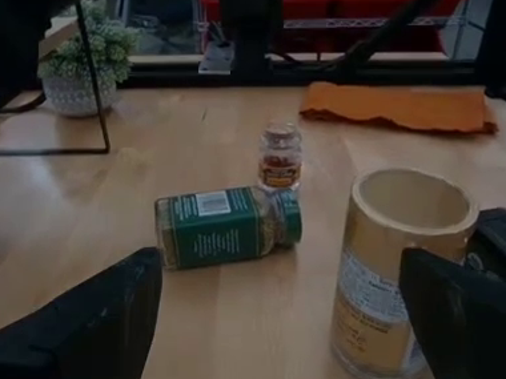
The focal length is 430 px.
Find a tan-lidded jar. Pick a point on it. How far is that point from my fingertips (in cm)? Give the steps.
Where the fingertips would meet: pixel (283, 269), depth ≈ 11.0 cm
Tan-lidded jar: pixel (410, 210), depth ≈ 22.5 cm
Forward = object depth - fingertip depth = 22.5 - 11.0 = 11.5 cm
Right of the fingertips ≈ 7.7 cm
Down from the fingertips ≈ -1.0 cm
Distance = √(forward² + right² + down²) = √(11.5² + 7.7² + (-1.0)²) = 13.9 cm
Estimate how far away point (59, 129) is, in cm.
54.4
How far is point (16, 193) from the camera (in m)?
0.42
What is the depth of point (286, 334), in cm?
27.4
